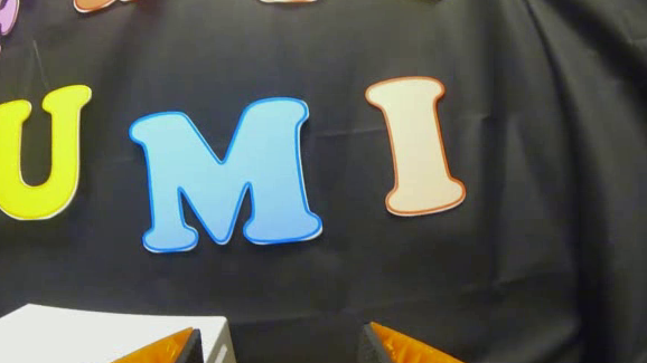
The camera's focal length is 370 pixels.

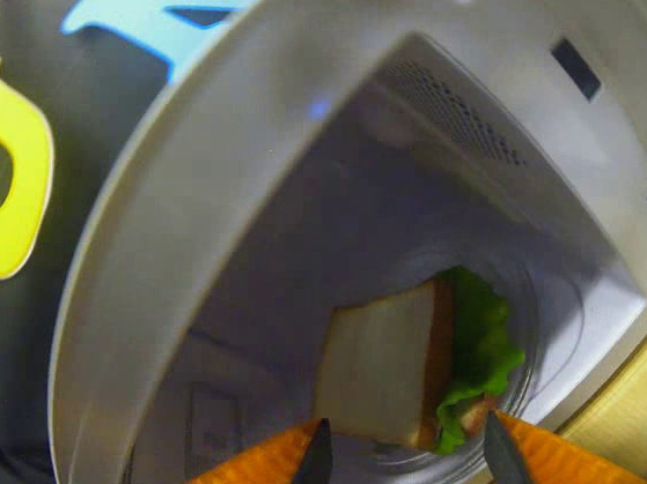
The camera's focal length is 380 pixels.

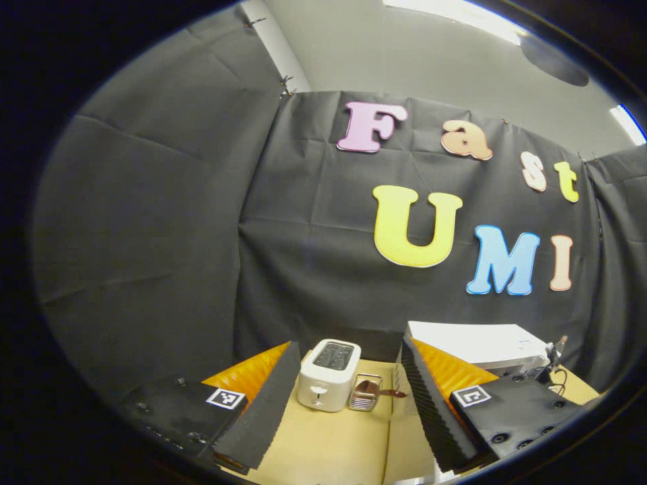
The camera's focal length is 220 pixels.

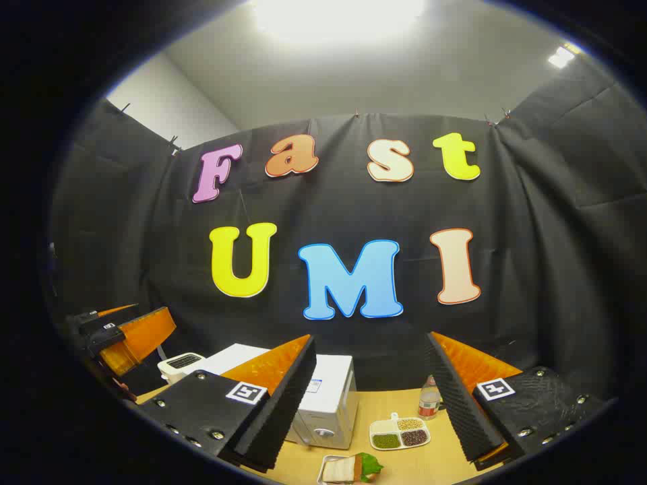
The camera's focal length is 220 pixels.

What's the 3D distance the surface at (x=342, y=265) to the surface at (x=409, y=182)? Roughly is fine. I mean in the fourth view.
18in
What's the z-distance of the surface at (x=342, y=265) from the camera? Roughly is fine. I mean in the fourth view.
30in
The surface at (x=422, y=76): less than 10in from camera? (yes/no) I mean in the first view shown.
No
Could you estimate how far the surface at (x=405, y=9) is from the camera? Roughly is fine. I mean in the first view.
29in
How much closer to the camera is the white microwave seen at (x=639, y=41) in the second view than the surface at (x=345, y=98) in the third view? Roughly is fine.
31in
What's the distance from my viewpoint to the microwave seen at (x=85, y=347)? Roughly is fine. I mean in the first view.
14in
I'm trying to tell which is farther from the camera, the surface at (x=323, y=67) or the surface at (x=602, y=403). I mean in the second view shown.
The surface at (x=602, y=403)
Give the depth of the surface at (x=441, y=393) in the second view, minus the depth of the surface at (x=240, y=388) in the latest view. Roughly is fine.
5in
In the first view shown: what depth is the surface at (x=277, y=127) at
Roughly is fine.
27in
